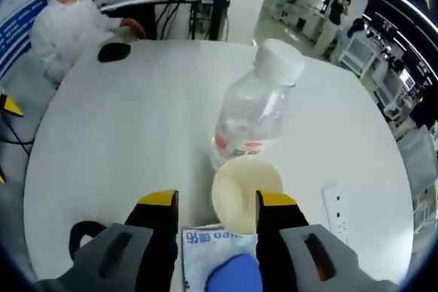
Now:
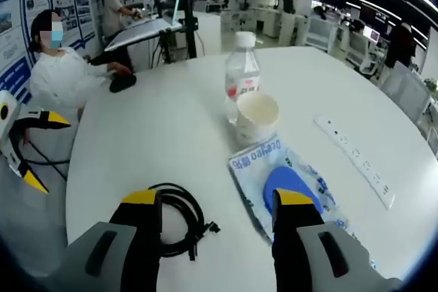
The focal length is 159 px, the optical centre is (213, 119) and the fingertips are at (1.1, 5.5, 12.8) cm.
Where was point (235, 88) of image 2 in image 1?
[225, 142]
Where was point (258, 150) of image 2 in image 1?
[225, 231]
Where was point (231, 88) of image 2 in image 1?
[220, 138]
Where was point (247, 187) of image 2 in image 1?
[192, 266]
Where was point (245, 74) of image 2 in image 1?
[250, 136]
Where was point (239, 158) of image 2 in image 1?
[197, 232]
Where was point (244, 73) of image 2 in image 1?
[250, 134]
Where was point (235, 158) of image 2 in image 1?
[191, 230]
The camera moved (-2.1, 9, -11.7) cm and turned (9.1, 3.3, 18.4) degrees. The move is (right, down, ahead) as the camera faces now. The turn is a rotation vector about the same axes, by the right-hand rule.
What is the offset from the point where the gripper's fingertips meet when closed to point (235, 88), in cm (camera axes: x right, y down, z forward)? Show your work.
Same point in image 1: (225, 142)
Lens distortion: small
With the camera's turn undone = (225, 142) rotated by (-9.1, -3.3, -18.4) degrees = (227, 164)
Shift in y = 164 - 88 = 76 px
Pixels from centre = 164 - 119 = 45 px
Depth = (focal length · move down - pixels from centre · move ahead) / shift = (159 · 9 - 45 · (-11.7)) / 76 = (1431 - (-526.5)) / 76 = 1957.5 / 76 = 25.8 cm
Right of the camera = (x - centre x) · depth / focal length = (235 - 213) · 25.8 / 159 = 3.6 cm
Down from the camera = (y - centre y) · depth / focal length = (88 - 119) · 25.8 / 159 = -5.0 cm
From the fingertips = (right, down, depth) - fingertips = (3.6, -5.0, 25.8) - (1.1, 5.5, 12.8) = (2.5, -10.5, 13.0) cm
Between the fingers? no
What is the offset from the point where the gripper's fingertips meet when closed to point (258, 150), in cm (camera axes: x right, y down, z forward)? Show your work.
Same point in image 1: (225, 231)
Lens distortion: too large to triangulate
Estimated depth ≈ 24.7 cm
Right of the camera ≈ 7.3 cm
Down from the camera ≈ 5.0 cm
From the fingertips = (right, down, depth) - fingertips = (7.3, 5.0, 24.7) - (1.1, 5.5, 12.8) = (6.2, -0.5, 11.9) cm
Between the fingers? no
